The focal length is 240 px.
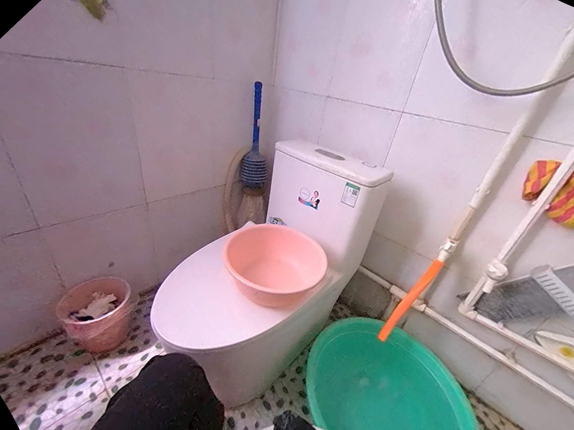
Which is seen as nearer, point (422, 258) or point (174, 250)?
point (422, 258)

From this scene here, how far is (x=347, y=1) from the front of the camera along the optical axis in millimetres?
820

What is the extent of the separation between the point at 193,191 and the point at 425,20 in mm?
1038

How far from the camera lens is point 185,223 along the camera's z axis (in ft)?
3.96

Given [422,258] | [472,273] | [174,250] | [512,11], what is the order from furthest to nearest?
[174,250] > [422,258] > [472,273] > [512,11]

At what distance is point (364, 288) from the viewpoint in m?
1.15

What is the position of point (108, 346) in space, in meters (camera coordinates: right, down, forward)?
(-0.670, 0.493, 0.910)

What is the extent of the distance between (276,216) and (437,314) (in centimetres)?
70.0

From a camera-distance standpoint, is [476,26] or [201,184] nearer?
[476,26]

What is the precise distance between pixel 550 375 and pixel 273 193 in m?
1.04

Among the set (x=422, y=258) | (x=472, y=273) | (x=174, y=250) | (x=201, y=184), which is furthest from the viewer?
(x=174, y=250)

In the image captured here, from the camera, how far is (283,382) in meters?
0.87

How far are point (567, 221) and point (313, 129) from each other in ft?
2.70

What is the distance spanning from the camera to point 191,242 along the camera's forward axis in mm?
1296

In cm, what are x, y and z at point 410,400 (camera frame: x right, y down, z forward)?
(37.7, 56.7, 74.0)

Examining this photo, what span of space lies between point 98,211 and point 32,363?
55.9cm

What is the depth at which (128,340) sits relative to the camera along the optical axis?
3.046 feet

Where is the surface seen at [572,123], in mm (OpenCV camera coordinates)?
(674, -217, 572)

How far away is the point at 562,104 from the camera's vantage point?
22.75 inches

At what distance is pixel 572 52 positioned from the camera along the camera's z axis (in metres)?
0.53

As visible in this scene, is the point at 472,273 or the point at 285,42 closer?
the point at 472,273

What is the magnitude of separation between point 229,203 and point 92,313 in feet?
2.32

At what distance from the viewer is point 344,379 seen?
0.78 m
